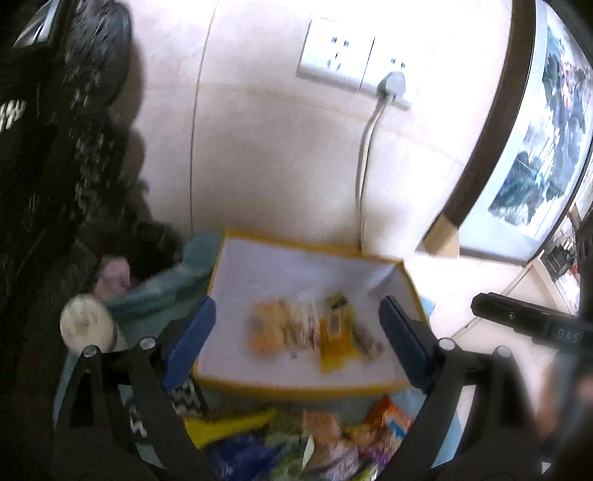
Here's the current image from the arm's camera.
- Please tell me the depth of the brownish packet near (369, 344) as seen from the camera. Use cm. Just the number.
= 34.9
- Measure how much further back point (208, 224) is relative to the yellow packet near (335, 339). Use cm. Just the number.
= 5.3
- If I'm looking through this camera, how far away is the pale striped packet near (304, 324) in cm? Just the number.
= 34.6
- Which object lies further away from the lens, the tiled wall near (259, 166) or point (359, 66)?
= tiled wall near (259, 166)
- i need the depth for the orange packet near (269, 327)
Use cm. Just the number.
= 32.7
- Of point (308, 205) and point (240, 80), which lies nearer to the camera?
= point (240, 80)
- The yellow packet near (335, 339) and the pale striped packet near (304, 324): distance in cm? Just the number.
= 5.7
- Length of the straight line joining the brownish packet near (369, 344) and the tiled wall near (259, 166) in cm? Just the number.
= 34.4
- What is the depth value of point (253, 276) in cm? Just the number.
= 40.0
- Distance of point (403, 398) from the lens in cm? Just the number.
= 28.8
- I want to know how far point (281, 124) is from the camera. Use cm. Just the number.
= 28.3
